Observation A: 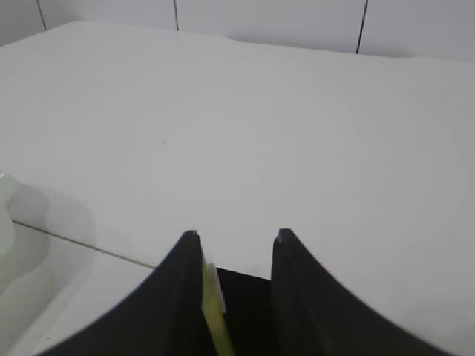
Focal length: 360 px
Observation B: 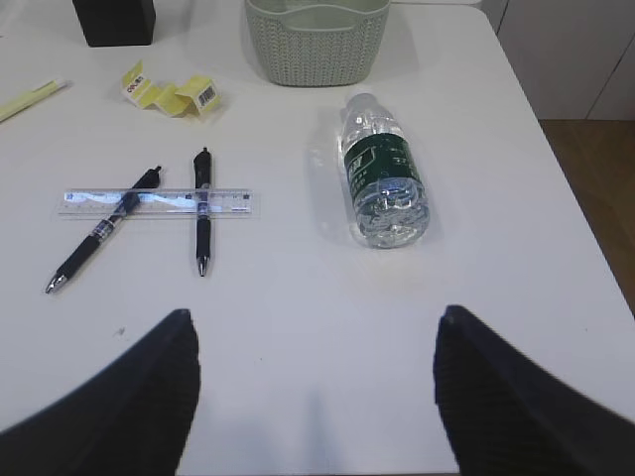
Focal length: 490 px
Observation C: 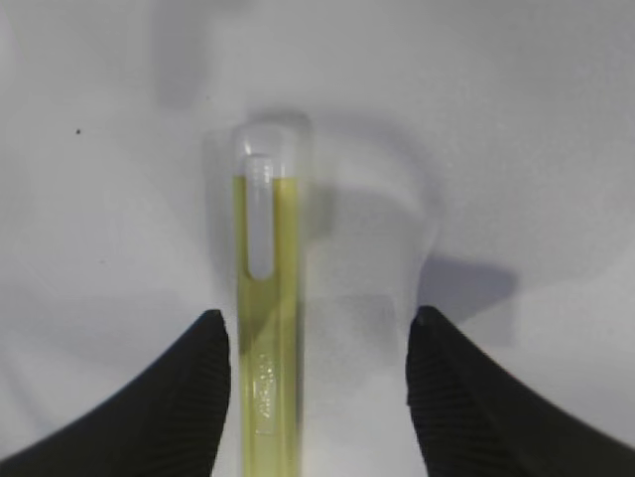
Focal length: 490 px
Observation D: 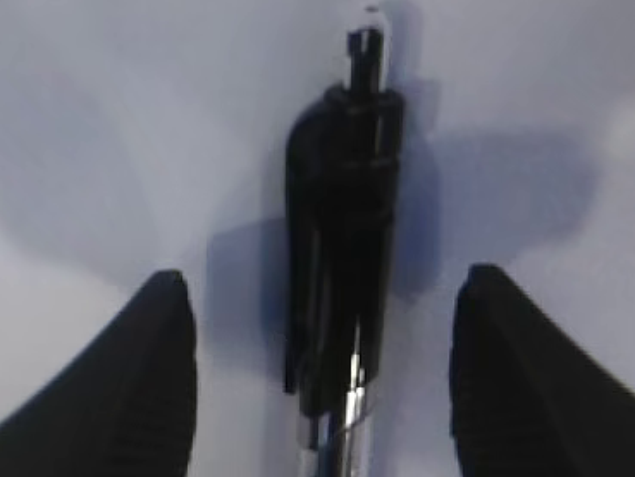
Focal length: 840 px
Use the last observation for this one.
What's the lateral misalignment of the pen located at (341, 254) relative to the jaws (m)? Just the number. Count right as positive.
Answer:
+0.003
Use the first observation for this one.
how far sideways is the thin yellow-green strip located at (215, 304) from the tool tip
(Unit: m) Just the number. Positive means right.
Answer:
-0.009
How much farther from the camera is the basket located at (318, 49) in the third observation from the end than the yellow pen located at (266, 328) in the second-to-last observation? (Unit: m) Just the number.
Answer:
0.374
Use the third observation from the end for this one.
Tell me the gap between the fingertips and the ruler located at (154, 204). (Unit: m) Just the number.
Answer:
0.343
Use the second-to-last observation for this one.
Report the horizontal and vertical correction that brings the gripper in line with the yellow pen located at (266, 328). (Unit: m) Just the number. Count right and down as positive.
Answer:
-0.013, +0.008
